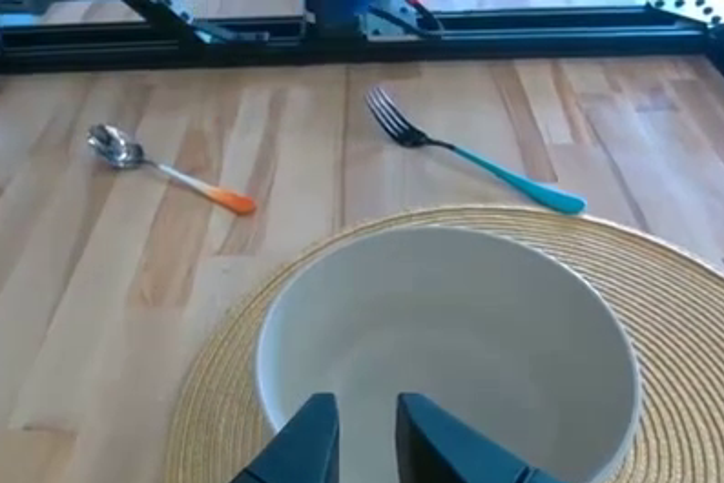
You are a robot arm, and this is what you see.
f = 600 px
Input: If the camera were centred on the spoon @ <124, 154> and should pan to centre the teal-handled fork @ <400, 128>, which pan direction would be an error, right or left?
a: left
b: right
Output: a: left
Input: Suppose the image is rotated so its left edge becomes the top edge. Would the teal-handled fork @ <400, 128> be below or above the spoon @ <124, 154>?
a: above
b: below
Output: b: below
